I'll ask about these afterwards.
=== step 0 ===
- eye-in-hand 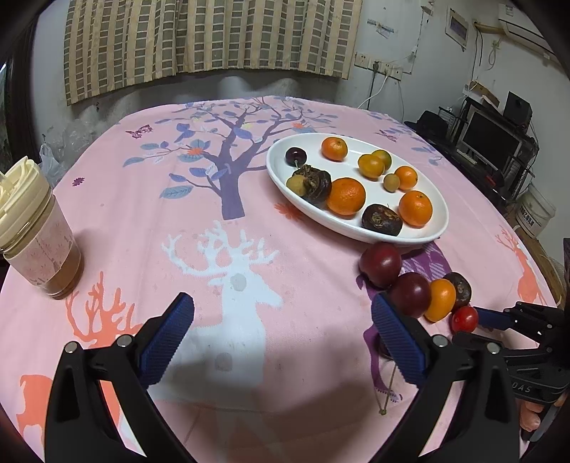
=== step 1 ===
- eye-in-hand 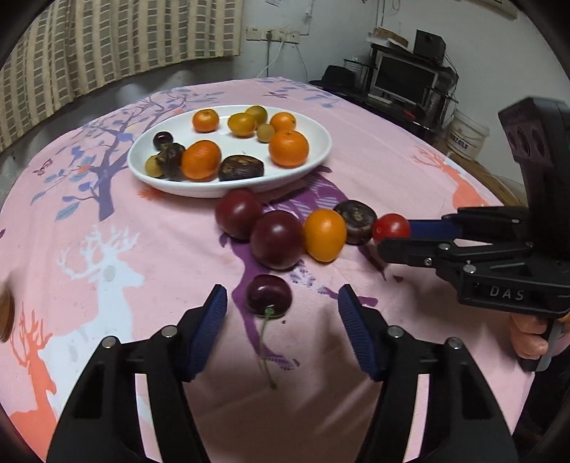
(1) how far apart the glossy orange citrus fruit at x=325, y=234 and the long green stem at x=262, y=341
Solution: 83 millimetres
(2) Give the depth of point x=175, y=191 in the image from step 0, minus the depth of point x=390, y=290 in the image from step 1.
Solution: 90 millimetres
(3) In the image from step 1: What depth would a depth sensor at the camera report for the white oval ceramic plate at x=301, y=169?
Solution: 185 millimetres
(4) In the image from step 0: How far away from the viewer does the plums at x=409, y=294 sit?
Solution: 143 millimetres
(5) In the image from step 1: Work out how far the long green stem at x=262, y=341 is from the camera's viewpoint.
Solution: 124 millimetres
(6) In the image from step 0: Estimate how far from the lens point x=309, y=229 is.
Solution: 216 millimetres
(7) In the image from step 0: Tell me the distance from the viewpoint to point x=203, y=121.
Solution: 399 millimetres
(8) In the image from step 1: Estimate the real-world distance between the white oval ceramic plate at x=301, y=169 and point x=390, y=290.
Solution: 125 millimetres
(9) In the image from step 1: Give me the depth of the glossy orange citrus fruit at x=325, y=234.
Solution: 151 millimetres
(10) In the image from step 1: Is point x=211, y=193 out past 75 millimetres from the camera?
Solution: yes
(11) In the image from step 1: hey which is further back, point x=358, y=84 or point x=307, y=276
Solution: point x=358, y=84
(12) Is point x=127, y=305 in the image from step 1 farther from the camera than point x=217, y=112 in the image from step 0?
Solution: no
